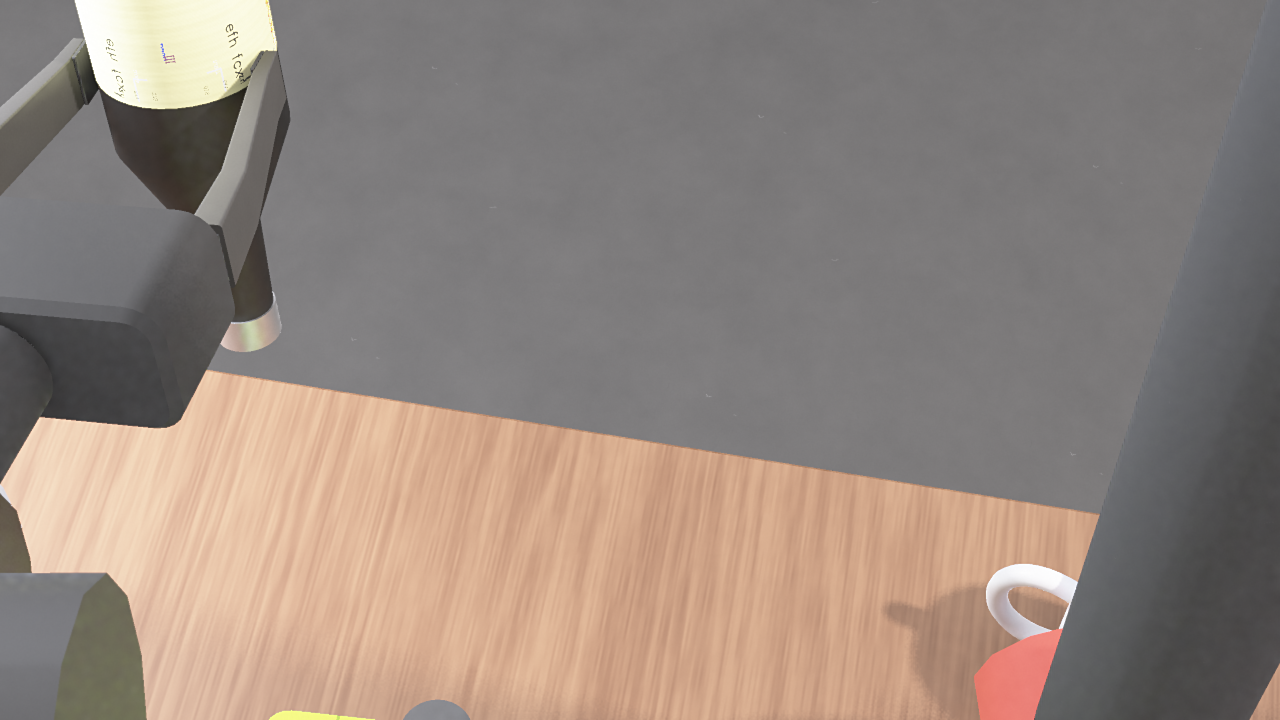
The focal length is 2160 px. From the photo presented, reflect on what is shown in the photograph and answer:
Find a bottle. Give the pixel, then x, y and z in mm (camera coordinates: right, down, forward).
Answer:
(187, 113), at (-184, -100, 882)

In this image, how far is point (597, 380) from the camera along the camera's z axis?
183.6 cm

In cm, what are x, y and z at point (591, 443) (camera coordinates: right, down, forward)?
(-2.4, 4.2, 107.9)

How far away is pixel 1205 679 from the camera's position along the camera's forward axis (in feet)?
2.247

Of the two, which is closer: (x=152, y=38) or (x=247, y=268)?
(x=152, y=38)

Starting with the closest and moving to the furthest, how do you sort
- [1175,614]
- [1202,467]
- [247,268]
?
1. [1202,467]
2. [1175,614]
3. [247,268]

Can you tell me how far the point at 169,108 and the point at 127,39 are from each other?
0.034 m

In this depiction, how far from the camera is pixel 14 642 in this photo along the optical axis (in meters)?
0.468

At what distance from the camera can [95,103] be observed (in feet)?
6.521

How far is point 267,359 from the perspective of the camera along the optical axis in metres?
1.841

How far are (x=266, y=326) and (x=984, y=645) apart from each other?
1.206ft

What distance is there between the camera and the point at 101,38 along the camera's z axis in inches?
34.14

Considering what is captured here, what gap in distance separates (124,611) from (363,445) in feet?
1.811

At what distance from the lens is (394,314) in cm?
186.8

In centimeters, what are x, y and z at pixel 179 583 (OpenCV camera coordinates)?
(-22.0, 10.7, 103.3)

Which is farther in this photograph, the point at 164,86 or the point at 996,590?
the point at 996,590

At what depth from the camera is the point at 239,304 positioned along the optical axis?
0.978 metres

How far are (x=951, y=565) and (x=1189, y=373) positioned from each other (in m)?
0.486
